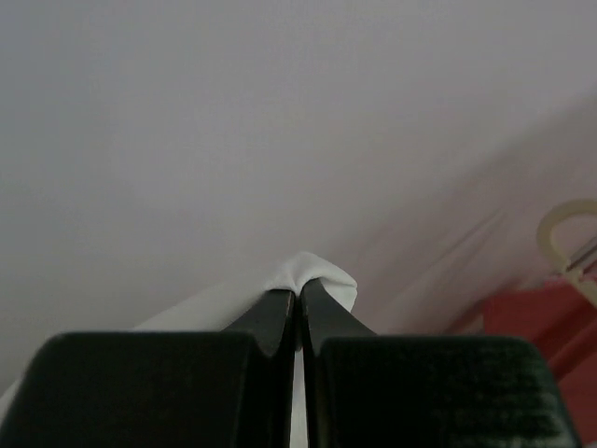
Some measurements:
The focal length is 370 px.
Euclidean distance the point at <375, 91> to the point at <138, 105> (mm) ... 151
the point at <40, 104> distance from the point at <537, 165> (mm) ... 447
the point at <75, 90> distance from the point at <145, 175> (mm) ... 62
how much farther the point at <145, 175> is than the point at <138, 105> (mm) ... 31
